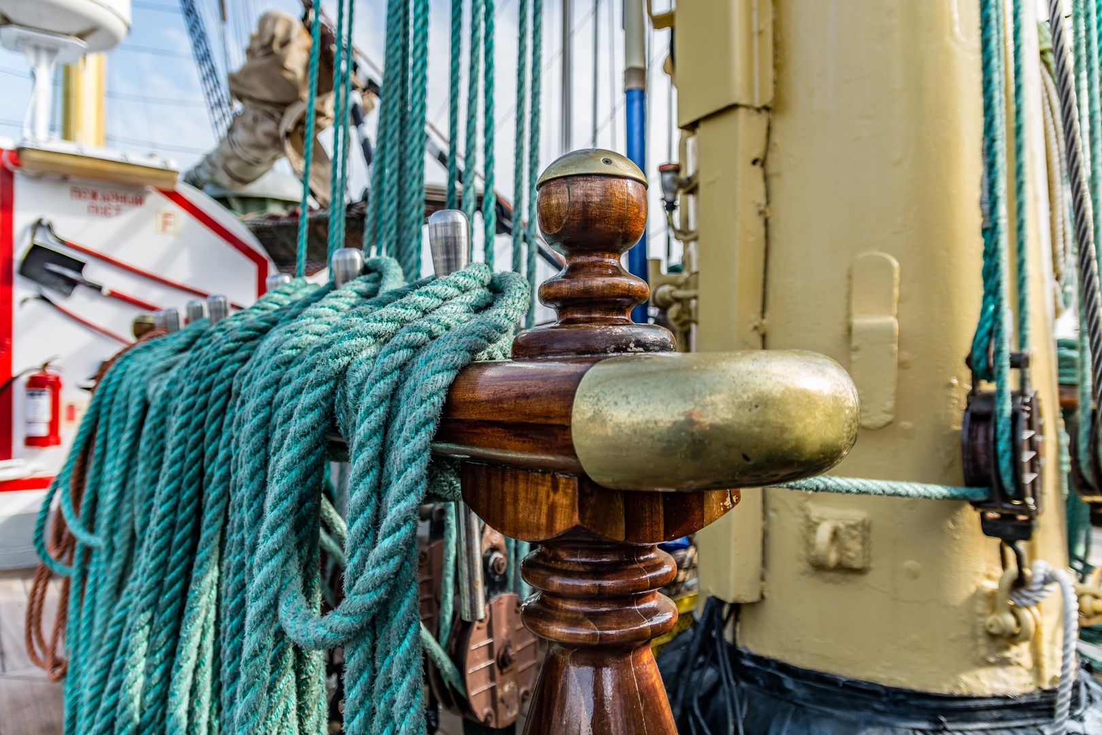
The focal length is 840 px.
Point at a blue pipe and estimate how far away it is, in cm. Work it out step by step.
Pixel: (641, 162)
Edges: (637, 89), (639, 323)
Span in pixels = sqrt((639 - 637)**2 + (323 - 89)**2) = 234 px
Physical span ~ 51.6 cm
Depth = focal length * physical span / span in pixels = 840 * 51.6 / 234 = 185.2 cm
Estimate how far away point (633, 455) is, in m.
0.544
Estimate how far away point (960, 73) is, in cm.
125.8
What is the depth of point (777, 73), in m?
1.409
